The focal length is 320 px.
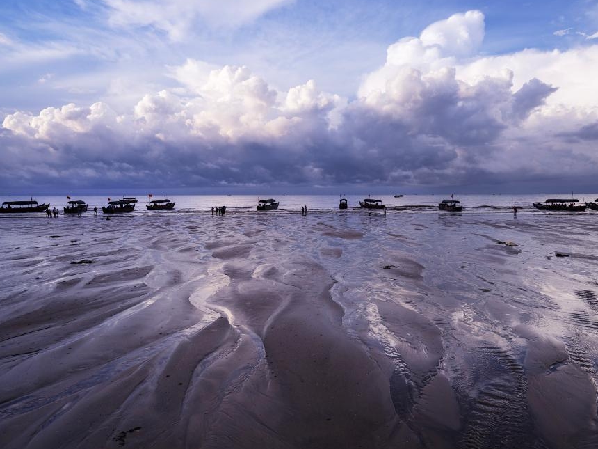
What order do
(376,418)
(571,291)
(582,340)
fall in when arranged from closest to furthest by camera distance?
(376,418)
(582,340)
(571,291)

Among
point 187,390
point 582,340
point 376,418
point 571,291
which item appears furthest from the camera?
point 571,291

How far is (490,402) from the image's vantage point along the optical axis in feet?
19.7

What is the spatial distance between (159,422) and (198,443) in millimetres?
965

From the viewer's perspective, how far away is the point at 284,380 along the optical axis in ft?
23.0

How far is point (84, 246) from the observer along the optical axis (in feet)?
93.0

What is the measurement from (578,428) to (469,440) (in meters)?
2.08

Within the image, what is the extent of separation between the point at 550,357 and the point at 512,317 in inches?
114

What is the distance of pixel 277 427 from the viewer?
5.53 metres

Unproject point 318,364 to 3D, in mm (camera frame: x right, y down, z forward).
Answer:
(493, 3369, 7696)

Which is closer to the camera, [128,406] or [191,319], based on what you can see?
[128,406]

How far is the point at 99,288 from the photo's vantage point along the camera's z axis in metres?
14.7

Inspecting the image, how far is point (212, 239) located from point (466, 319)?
26.7m

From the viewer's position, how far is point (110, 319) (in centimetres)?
1098

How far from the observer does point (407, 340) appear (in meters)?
8.98

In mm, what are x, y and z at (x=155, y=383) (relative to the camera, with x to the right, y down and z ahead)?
(-3020, 3370, 7008)

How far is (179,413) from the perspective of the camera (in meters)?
5.93

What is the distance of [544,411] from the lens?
18.7 ft

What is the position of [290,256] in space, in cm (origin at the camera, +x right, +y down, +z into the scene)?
(-55, 228, 2263)

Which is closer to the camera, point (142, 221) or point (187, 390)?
point (187, 390)

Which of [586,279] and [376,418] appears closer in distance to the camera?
[376,418]

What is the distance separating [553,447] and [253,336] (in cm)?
701

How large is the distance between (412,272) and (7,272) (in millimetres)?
21855
